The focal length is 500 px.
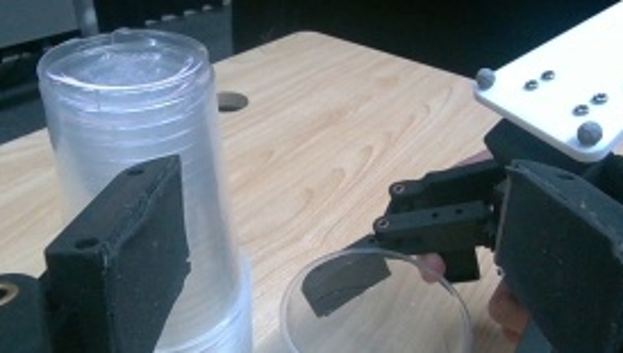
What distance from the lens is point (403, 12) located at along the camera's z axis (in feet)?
3.947

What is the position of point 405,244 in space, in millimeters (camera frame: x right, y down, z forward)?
(42, 31, 224)

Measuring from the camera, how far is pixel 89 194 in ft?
0.472

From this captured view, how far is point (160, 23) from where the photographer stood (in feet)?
7.789

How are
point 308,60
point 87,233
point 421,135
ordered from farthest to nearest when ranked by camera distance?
point 308,60 → point 421,135 → point 87,233

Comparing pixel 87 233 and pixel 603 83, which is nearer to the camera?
pixel 87 233

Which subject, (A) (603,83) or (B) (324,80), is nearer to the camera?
(A) (603,83)

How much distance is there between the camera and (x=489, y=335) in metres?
0.295

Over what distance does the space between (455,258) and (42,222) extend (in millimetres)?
292

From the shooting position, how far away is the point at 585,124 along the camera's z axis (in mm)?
151

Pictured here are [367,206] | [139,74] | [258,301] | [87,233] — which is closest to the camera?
[87,233]

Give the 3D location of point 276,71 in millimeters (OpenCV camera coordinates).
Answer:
(-43, -127, 601)

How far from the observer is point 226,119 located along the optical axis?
0.495 meters

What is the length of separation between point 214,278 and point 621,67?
15.8cm

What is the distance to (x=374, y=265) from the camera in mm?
215

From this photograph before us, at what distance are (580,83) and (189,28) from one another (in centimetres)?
238.9

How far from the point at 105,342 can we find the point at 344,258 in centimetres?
15.2

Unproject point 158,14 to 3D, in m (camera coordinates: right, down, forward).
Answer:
(-0.739, -0.777, 2.350)

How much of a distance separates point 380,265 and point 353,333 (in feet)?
0.120

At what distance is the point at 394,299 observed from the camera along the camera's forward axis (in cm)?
22.0

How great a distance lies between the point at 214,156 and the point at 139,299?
0.281 feet

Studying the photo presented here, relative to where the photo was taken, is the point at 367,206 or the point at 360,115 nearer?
the point at 367,206

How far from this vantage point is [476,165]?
0.748ft
